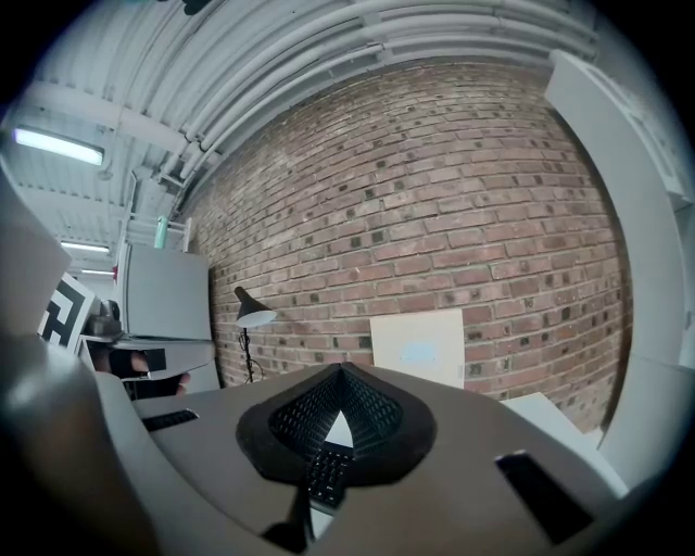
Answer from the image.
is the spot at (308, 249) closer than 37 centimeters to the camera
no
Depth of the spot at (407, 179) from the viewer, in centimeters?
I'd estimate 50.5 centimeters.
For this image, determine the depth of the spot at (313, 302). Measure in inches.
Close to 24.4 inches.
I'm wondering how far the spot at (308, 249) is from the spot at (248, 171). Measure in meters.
Just about 0.831 meters.
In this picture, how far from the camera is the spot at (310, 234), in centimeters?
The depth is 64.6 centimeters.
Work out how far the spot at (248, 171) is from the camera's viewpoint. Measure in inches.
34.9 inches from the camera.
